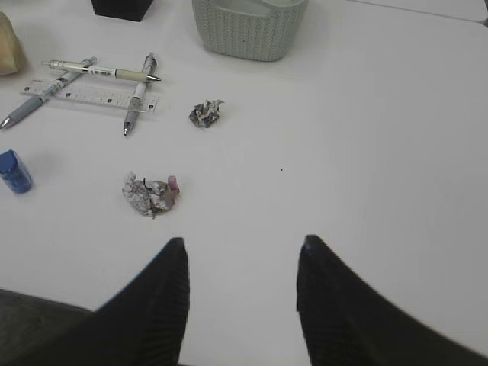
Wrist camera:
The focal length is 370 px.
Query: Before approaching the pen holder at pixel [252, 30], how far must I move horizontally and vertically to be lined up? Measure in millimetres.
Result: right 21; up 36
Query: The ruler at pixel [75, 93]: nearer than 200 mm to the end effector's fingertips? Return a boolean.
Result: false
Query: If the end effector travels 400 mm straight along where it's pointed, does it stop short of the blue pencil sharpener at pixel [14, 173]? Return a boolean.
Result: false
